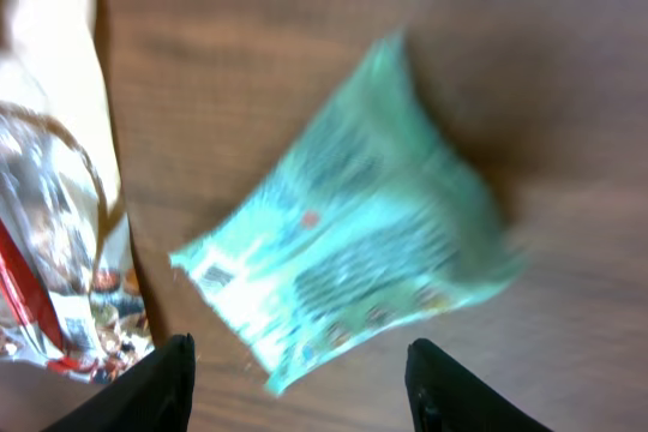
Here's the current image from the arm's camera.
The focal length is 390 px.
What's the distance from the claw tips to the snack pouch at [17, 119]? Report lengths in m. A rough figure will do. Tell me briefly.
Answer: About 0.16 m straight-line.
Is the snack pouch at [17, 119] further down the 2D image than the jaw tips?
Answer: No.
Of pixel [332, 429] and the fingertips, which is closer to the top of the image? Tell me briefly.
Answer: The fingertips are nearer the top of the image than pixel [332, 429].
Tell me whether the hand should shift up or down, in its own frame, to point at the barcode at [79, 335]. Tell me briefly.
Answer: Go down.
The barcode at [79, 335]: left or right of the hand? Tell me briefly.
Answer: Should be left.
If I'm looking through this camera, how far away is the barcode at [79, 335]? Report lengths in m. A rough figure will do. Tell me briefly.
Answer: Roughly 0.20 m from the viewpoint.
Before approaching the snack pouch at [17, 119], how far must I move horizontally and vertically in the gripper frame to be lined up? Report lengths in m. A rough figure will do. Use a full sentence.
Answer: It's 0.13 m to the left and 0.04 m up in the gripper's frame.
